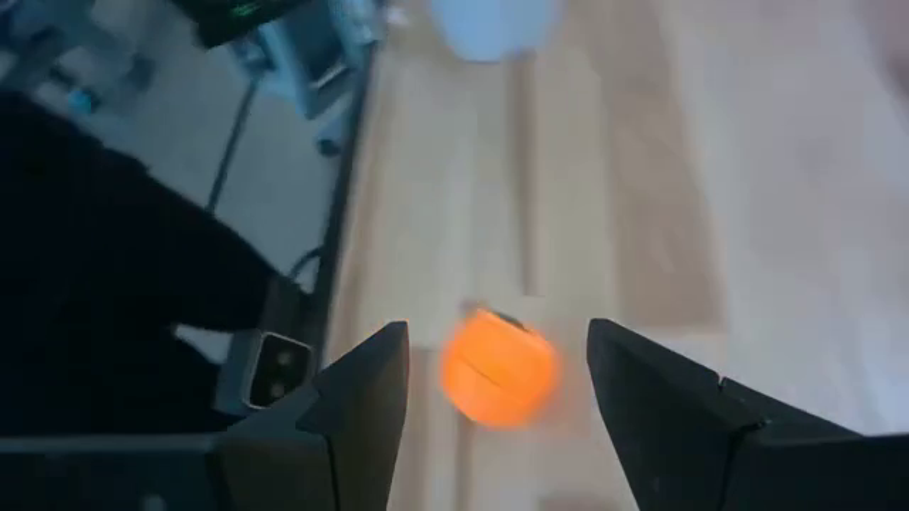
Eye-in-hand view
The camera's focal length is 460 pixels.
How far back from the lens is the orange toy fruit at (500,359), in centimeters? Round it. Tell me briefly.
The distance from the camera to the orange toy fruit at (500,359) is 20cm.

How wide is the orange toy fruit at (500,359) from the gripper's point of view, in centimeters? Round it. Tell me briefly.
For the orange toy fruit at (500,359), the width is 5cm.

